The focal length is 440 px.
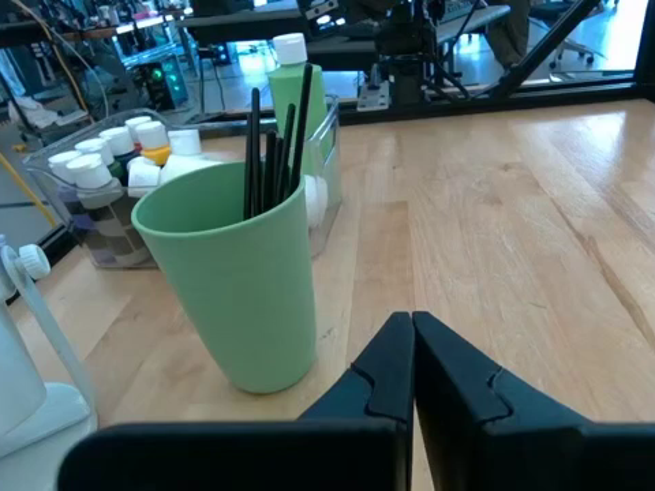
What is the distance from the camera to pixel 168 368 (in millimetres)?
311

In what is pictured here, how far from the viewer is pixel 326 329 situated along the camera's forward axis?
31.7cm

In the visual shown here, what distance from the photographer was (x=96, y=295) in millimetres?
407

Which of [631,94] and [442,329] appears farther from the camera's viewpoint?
[631,94]

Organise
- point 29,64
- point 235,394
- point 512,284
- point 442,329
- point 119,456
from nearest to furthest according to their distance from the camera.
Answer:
1. point 119,456
2. point 442,329
3. point 235,394
4. point 512,284
5. point 29,64

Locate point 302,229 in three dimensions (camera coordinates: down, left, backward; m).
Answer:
(-0.008, 0.013, -0.235)

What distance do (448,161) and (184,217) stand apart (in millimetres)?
369

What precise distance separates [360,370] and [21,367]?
0.220 m

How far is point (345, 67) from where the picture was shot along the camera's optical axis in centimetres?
108.8

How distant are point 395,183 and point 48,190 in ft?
1.106

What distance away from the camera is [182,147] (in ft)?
1.384

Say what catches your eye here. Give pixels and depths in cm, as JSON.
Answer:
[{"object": "green plastic cup", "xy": [234, 278], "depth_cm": 22.1}, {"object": "thin dark-handled brushes", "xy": [270, 152], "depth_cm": 25.3}]

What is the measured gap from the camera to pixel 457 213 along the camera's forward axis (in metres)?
0.426

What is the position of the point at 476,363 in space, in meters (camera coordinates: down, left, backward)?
(0.020, -0.026, -0.074)

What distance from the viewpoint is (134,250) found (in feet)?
1.380

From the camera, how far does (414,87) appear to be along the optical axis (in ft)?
2.281

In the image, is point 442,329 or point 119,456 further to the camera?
point 442,329

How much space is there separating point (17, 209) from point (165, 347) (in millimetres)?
3584
